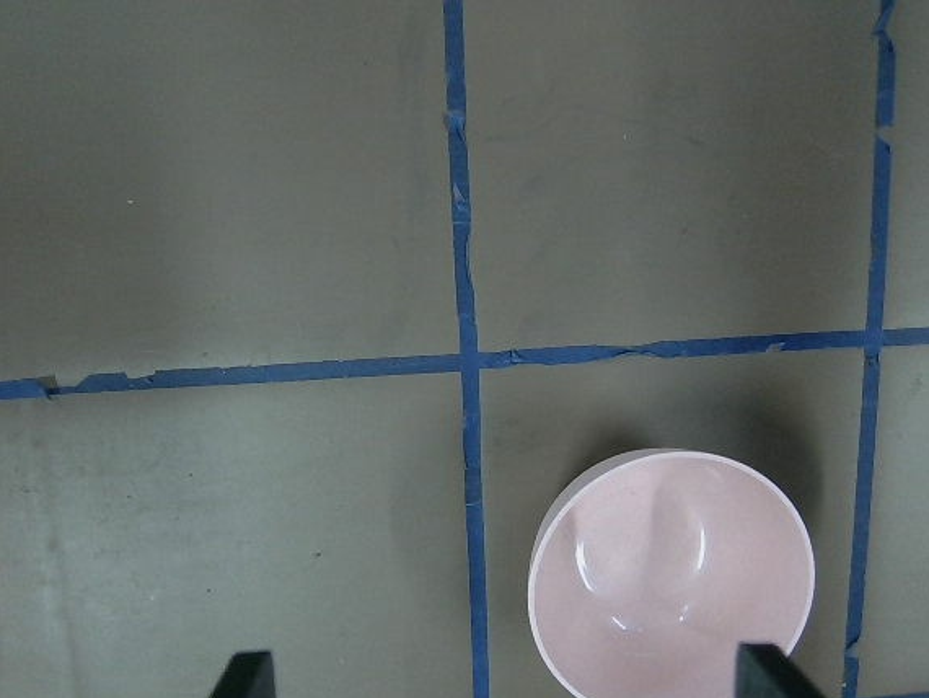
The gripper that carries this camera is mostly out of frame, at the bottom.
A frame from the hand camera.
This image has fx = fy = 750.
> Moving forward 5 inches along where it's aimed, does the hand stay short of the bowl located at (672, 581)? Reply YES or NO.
YES
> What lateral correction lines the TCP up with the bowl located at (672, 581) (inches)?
4.9 right
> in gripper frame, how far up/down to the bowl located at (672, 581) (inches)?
3.3 down
